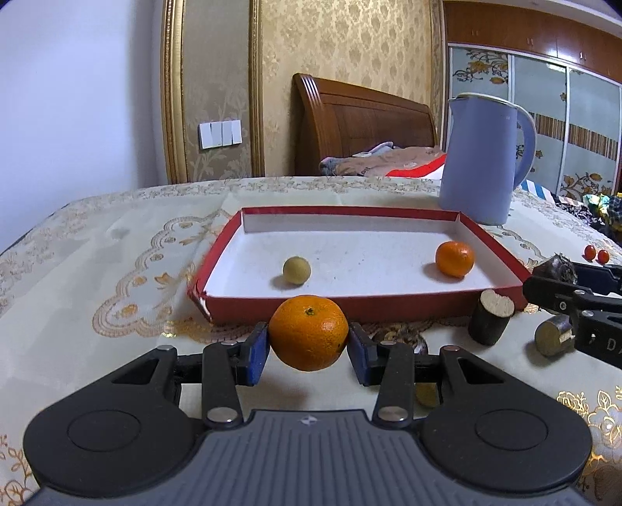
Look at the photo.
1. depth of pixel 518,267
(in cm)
about 25.7 cm
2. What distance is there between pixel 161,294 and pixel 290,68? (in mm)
about 1218 mm
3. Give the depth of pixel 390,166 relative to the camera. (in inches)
about 46.9 in
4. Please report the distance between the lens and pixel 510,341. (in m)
about 0.203 m
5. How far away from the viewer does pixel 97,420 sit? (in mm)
about 47 mm
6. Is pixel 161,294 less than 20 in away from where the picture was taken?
yep
